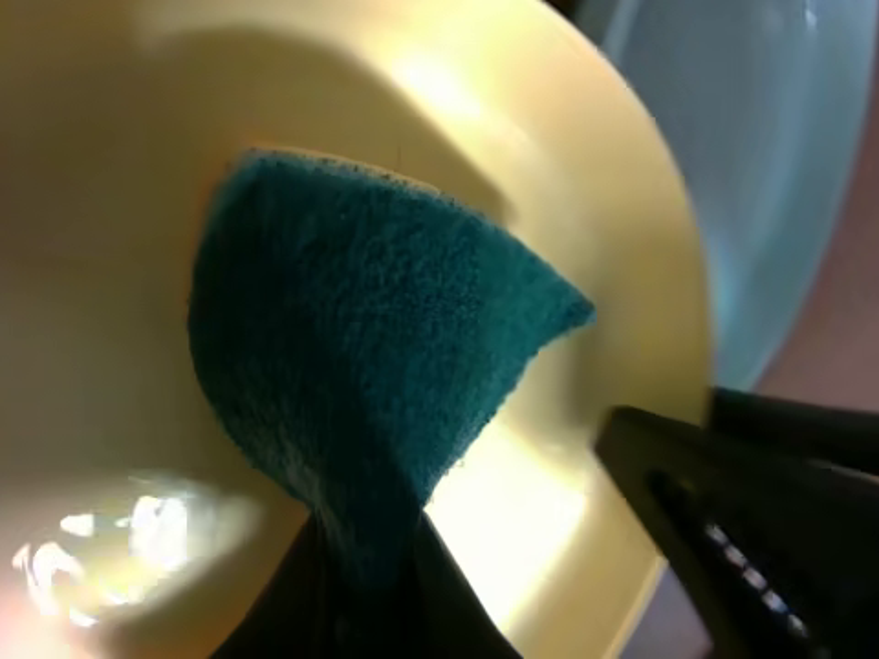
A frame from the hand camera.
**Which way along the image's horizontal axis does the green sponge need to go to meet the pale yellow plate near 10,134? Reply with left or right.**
left

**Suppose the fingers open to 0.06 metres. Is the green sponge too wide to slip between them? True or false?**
false

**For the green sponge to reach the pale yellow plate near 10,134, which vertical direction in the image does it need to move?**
up

